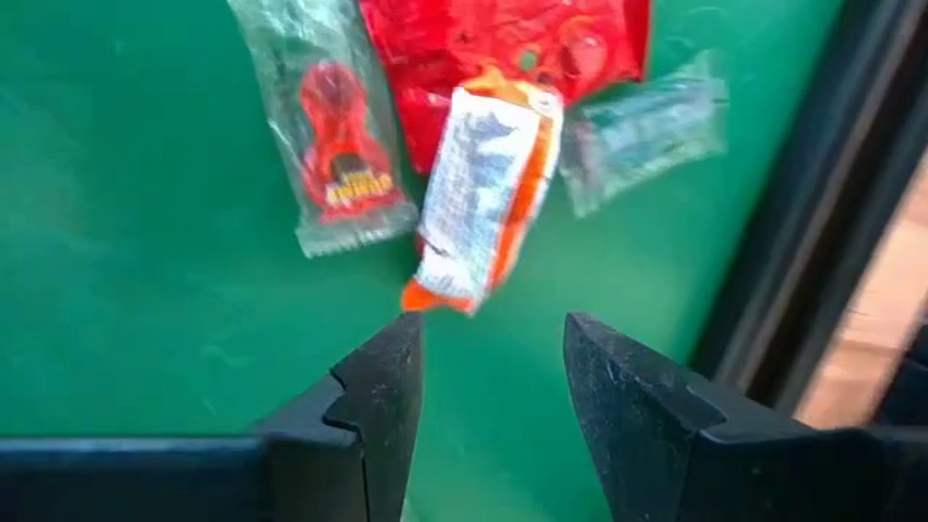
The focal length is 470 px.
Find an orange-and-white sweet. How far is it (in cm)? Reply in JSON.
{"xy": [486, 190], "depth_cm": 14.9}
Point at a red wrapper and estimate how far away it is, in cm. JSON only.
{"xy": [493, 45], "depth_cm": 14.3}
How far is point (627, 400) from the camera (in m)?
0.076
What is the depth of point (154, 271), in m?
0.140
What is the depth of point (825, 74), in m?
0.199
